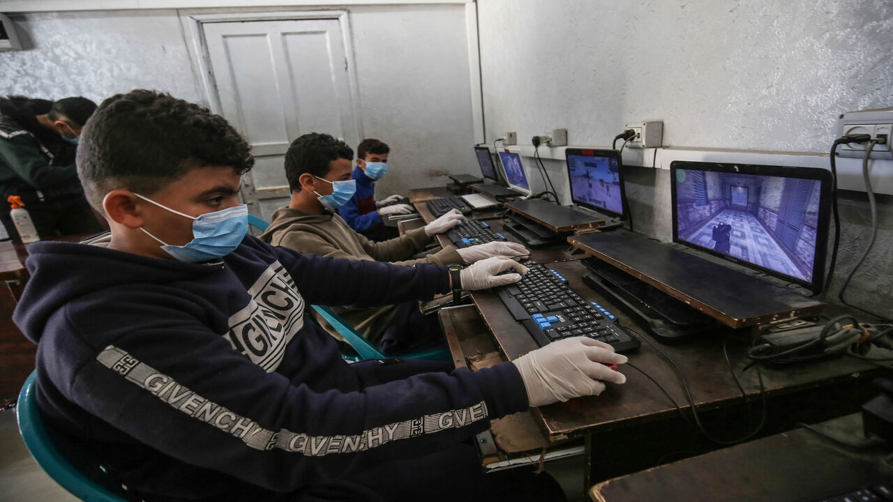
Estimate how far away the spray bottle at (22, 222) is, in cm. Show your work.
Endpoints: (10, 195), (32, 242)
Actual size ≈ 31.0 cm
Apparent size = √((32 - 10)² + (242 - 195)²) = 52 px
Focal length ≈ 380 px
Distance from the camera = focal length · actual size / apparent size = 380 · 31.0 / 52 = 226.5 cm
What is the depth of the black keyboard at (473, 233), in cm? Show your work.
Endpoints: (445, 234), (507, 240)
Actual size ≈ 28.6 cm
Apparent size = √((507 - 445)² + (240 - 234)²) = 62 px
Distance from the camera = focal length · actual size / apparent size = 380 · 28.6 / 62 = 175.3 cm
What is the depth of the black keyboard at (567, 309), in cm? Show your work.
Endpoints: (524, 263), (637, 349)
Actual size ≈ 32.5 cm
Apparent size = √((637 - 524)² + (349 - 263)²) = 142 px
Distance from the camera = focal length · actual size / apparent size = 380 · 32.5 / 142 = 87.0 cm
